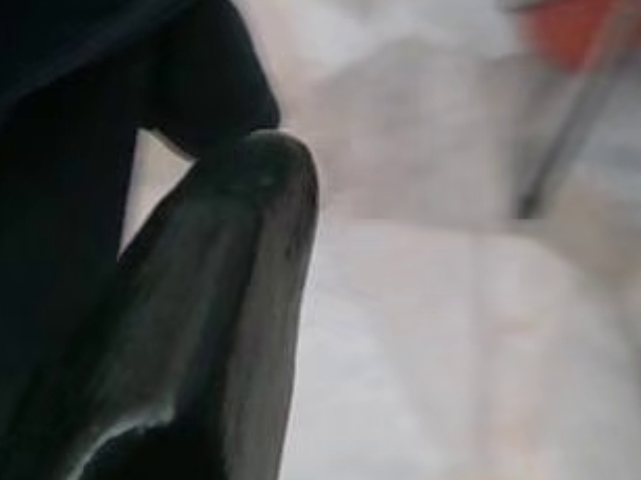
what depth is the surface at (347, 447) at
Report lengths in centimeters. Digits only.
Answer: 85.9
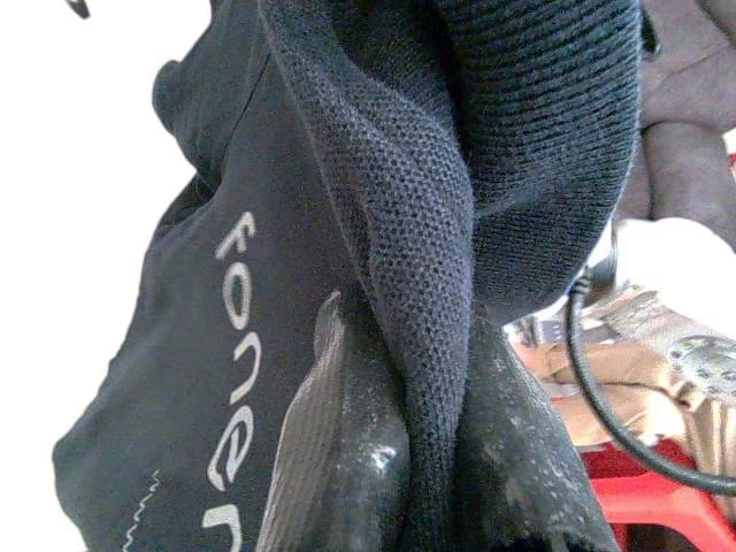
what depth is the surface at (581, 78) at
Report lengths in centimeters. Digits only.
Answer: 6.6
